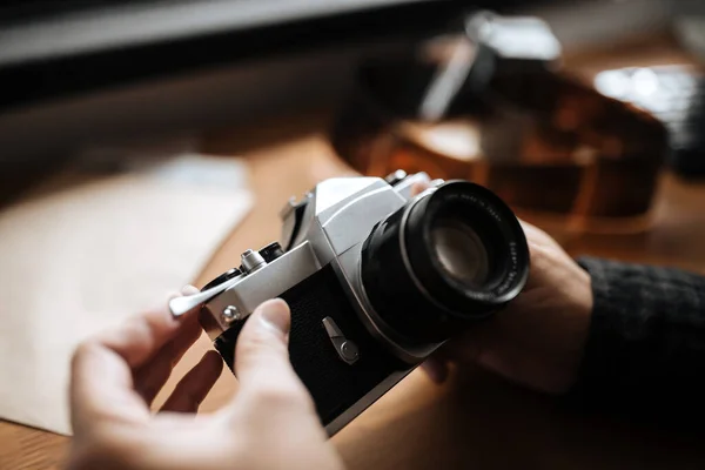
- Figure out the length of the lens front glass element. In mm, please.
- 29 millimetres
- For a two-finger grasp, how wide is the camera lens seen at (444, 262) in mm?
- 60 millimetres
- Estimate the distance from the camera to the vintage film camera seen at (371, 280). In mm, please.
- 383 millimetres
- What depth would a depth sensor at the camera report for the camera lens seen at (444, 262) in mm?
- 383 millimetres
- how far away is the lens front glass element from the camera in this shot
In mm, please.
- 392 millimetres
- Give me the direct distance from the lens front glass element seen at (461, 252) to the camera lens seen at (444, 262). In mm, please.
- 12 millimetres
